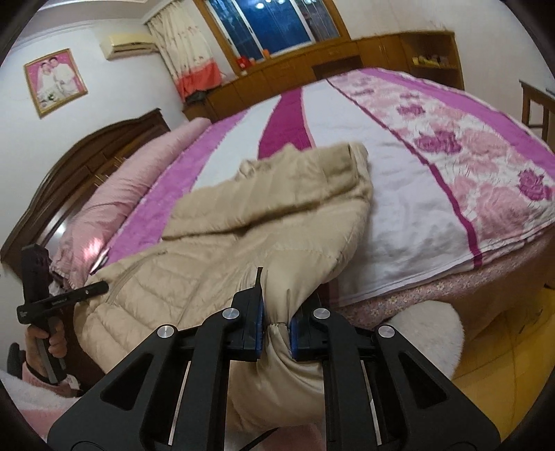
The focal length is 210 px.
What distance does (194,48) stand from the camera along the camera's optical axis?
6.054ft

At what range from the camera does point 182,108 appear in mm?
2269

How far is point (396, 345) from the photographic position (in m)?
0.055

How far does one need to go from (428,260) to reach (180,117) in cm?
280.1

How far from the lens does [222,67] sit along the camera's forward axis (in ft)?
7.089

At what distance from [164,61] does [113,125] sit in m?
1.490

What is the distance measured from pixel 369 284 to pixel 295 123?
674mm

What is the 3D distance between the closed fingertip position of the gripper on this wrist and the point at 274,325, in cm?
4.6

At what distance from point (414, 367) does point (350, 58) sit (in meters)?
2.609

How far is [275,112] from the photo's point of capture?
1060 mm

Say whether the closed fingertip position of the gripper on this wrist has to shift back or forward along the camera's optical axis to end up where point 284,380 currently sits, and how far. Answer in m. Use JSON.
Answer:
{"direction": "back", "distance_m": 0.058}

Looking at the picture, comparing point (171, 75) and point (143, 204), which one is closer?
point (143, 204)

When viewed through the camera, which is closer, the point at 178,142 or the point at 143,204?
the point at 143,204

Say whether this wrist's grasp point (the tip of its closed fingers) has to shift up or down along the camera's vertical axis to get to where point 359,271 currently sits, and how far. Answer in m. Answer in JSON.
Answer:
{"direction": "down", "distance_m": 0.028}

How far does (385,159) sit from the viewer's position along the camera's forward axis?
36.5 centimetres

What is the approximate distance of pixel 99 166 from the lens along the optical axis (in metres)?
1.185

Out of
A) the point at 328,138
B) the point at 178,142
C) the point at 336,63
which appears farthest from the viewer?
the point at 336,63

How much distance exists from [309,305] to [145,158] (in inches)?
55.33

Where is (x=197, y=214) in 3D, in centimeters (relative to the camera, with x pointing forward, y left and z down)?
(27.9, 10.7, -0.9)

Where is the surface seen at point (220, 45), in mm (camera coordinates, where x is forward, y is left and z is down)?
(1996, 709, -2307)

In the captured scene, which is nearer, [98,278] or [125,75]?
[98,278]

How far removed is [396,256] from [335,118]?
1.790 ft

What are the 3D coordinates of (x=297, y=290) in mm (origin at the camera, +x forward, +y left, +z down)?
(93, -10, 32)

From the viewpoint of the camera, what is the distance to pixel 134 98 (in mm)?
1571

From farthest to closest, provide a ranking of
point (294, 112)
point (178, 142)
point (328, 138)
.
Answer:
point (178, 142) > point (294, 112) > point (328, 138)

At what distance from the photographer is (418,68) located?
4.171 feet

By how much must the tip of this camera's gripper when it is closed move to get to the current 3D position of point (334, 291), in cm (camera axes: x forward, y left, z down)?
(12.6, -7.7, 5.4)
